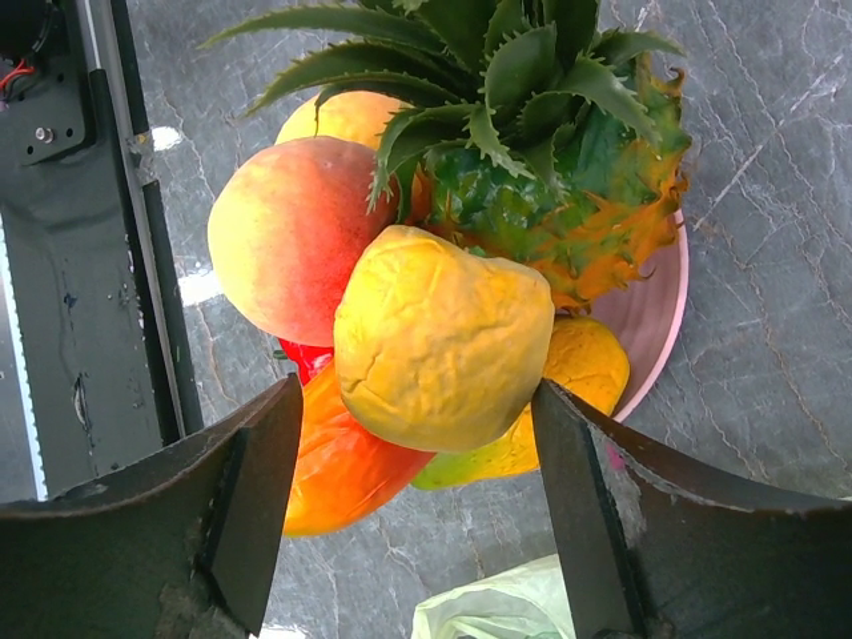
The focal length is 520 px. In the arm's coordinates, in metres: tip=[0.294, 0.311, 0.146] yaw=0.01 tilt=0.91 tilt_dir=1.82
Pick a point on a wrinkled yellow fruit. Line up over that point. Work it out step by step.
Wrinkled yellow fruit: pixel (439, 333)
Going straight down, the gripper lands at: (417, 393)
Error right in the picture ≈ 0.011 m
Error up in the picture ≈ 0.017 m
Picture right, in the arm's axes = (cos(yaw), sin(yaw)) = (cos(0.01), sin(0.01)) = (1.000, 0.010)
Picture up, in the arm's axes = (-sin(yaw), cos(yaw)) = (-0.010, 1.000)
Move = error right · picture right + error up · picture up = 0.011 · (1.000, 0.010) + 0.017 · (-0.010, 1.000) = (0.011, 0.017) m
Goal = tip + move = (0.294, 0.311) + (0.011, 0.017) = (0.305, 0.328) m
Length of the move = √(0.011² + 0.017²) = 0.02025 m
Lined up before moving (within 0.02 m)? 0.02025 ≥ 0.02, so no
